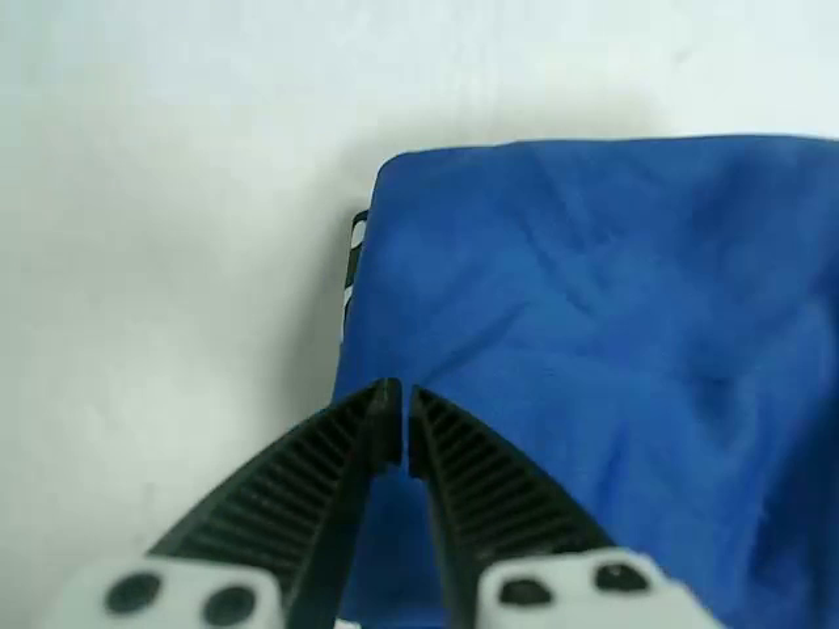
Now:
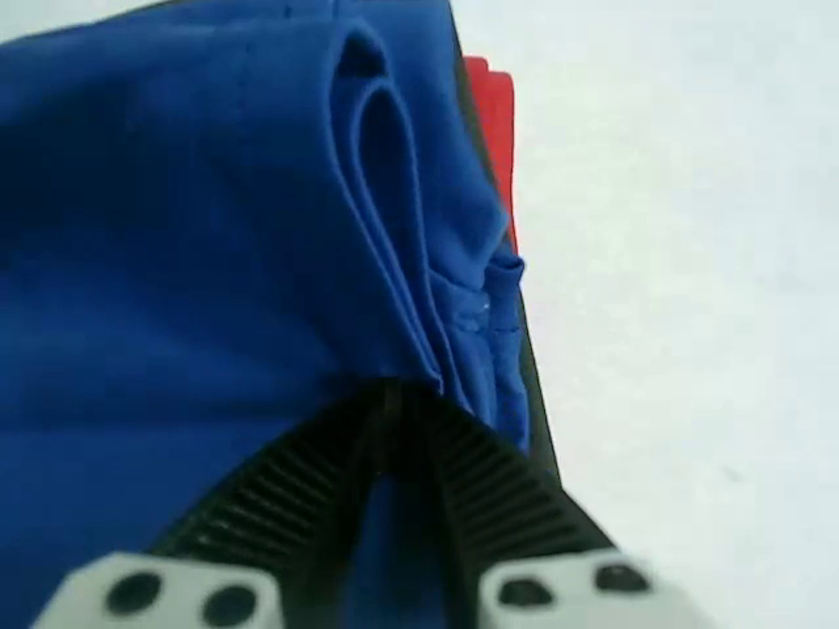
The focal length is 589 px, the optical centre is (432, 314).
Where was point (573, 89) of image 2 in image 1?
out of view
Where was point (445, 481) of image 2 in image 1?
on the gripper
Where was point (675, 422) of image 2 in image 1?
out of view
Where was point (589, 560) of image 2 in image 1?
on the gripper
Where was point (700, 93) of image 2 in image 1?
out of view
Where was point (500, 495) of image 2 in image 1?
on the gripper
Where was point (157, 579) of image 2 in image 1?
on the gripper
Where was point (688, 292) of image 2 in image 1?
out of view
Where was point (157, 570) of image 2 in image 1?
on the gripper
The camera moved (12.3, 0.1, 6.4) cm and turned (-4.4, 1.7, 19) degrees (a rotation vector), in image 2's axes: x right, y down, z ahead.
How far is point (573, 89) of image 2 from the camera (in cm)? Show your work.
Match in image 1: out of view, so can't triangulate
Estimated depth ≈ 19.3 cm
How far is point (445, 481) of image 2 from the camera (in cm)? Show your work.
Match in image 1: it moves with the camera, so can't triangulate
Estimated depth ≈ 10.1 cm
